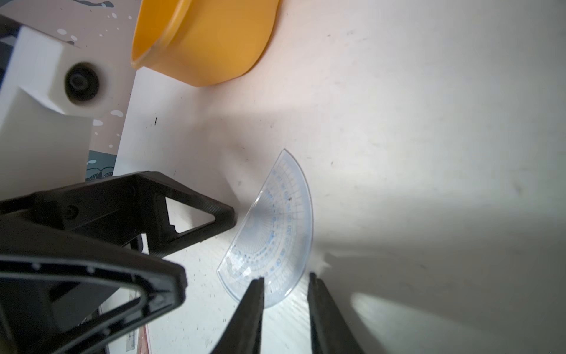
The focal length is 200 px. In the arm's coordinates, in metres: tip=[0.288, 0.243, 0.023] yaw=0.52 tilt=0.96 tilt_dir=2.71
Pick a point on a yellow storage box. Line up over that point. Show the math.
Yellow storage box: at (198, 40)
Going straight down, the gripper lands at: (301, 283)
Error right in the image ≈ -0.042 m
Error up in the image ≈ 0.136 m
Image right, in the arm's axes = (cos(yaw), sin(yaw)) = (cos(0.52), sin(0.52)) = (0.868, 0.497)
Image up, in the arm's axes = (-sin(yaw), cos(yaw)) = (-0.497, 0.868)
Move = error right × image right + error up × image up = -0.042 × (0.868, 0.497) + 0.136 × (-0.497, 0.868) = (-0.104, 0.097) m
New position = tip + move = (0.288, 0.243) + (-0.104, 0.097) = (0.184, 0.340) m
Length of the move = √((-0.104)² + 0.097²) = 0.142 m
Lined up before moving (within 0.02 m)? 0.142 ≥ 0.02, so no
